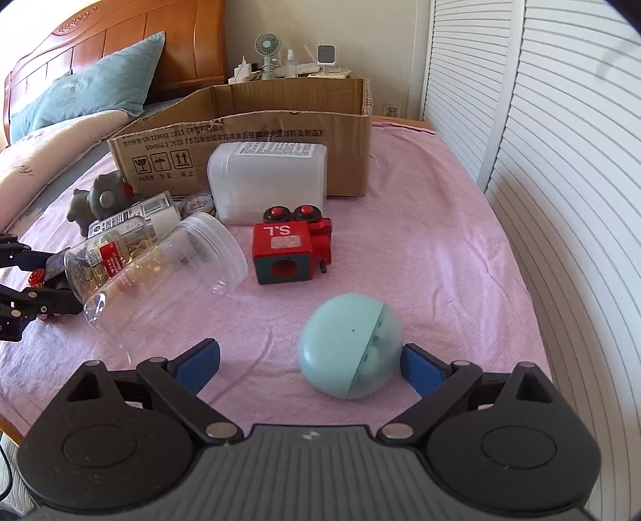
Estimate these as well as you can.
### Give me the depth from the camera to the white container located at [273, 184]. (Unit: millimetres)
201 millimetres.

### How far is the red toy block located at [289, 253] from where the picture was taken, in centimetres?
17.6 centimetres.

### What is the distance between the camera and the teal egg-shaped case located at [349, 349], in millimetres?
138 millimetres.

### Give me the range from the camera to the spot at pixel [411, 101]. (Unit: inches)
45.3 inches.

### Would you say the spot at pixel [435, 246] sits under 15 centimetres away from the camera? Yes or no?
No.

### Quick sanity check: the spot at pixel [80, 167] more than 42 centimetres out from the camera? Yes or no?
Yes.

